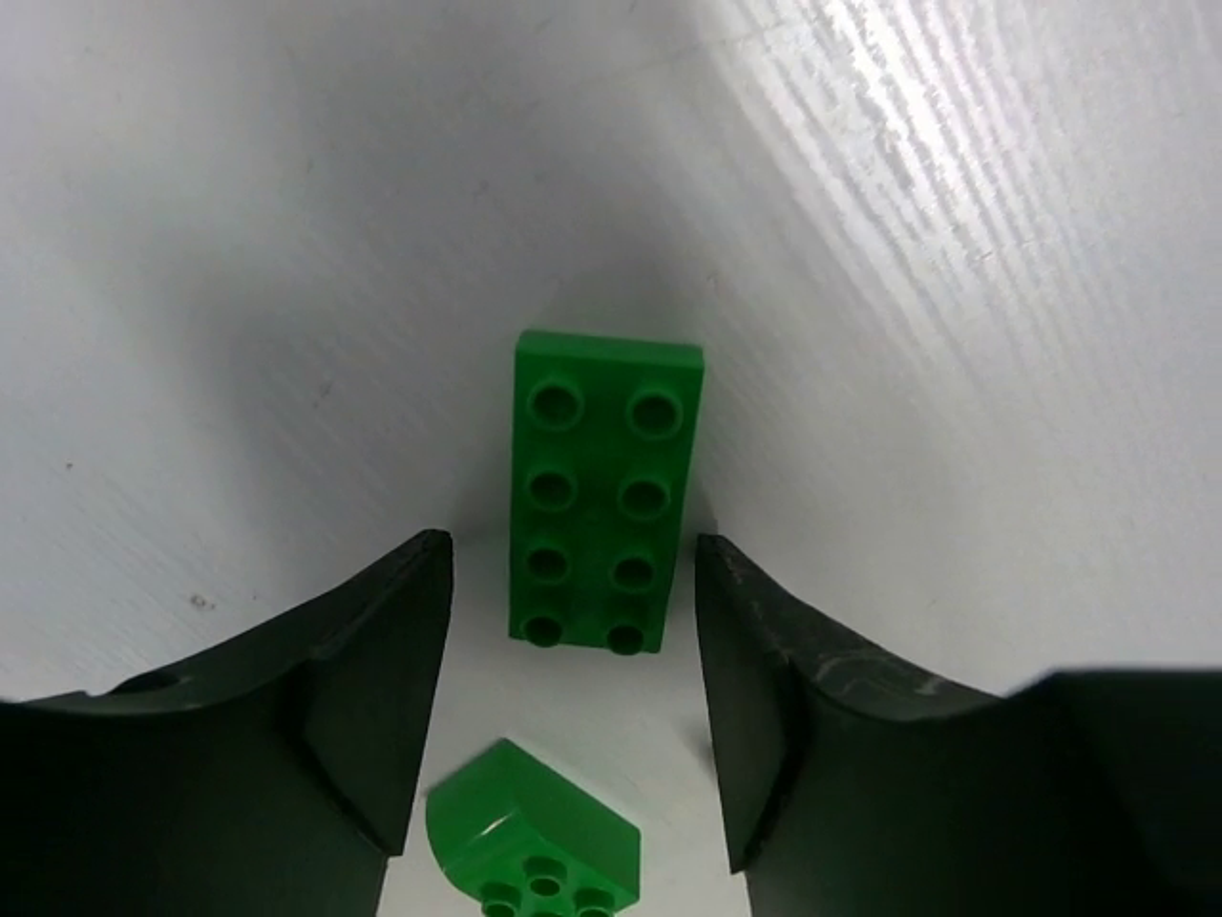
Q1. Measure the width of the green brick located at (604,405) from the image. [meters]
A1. 0.030 m

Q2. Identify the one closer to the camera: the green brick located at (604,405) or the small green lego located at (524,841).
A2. the green brick

